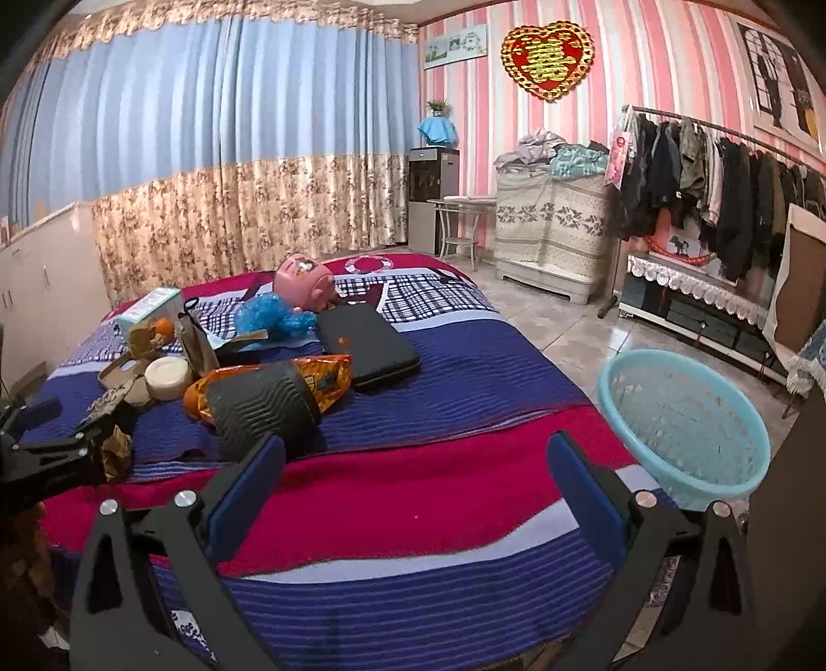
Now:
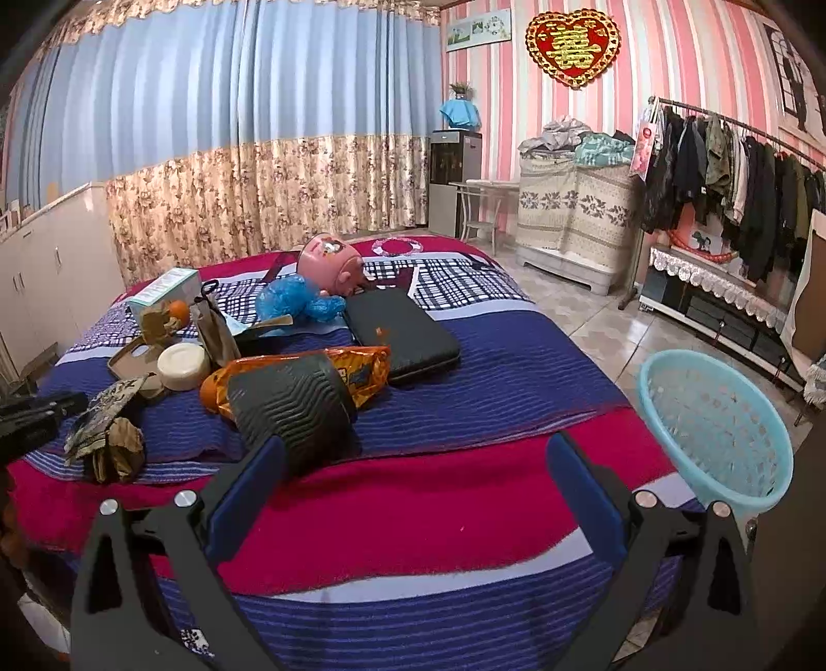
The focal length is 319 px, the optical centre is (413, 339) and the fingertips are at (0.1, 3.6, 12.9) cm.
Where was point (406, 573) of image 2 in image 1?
[364, 556]
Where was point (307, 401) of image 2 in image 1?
[275, 402]
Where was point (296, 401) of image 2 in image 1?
[265, 402]
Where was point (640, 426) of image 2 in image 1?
[600, 422]
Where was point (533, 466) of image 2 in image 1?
[489, 460]
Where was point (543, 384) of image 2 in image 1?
[501, 386]
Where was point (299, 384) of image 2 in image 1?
[268, 388]
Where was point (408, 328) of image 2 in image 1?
[369, 337]
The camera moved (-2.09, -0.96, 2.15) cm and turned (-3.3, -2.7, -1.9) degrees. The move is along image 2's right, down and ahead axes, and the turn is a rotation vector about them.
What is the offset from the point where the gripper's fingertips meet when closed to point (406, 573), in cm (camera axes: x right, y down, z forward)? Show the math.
Same point in image 1: (364, 556)
Lens distortion: too large to triangulate
Estimated depth ≈ 13.5 cm
Right of the camera ≈ -0.4 cm
Down from the camera ≈ 12.4 cm
Offset = (right, down, depth) - fingertips = (-0.4, 12.4, 13.5) - (0.1, 3.6, 12.9) = (-0.5, 8.8, 0.6) cm
Between the fingers? no
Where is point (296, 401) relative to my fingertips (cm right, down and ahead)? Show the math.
Same point in image 1: (265, 402)
Lens distortion: too large to triangulate
Estimated depth ≈ 18.0 cm
Right of the camera ≈ -7.0 cm
Down from the camera ≈ 3.8 cm
Offset = (right, down, depth) - fingertips = (-7.0, 3.8, 18.0) - (0.1, 3.6, 12.9) = (-7.1, 0.2, 5.1) cm
Between the fingers? no
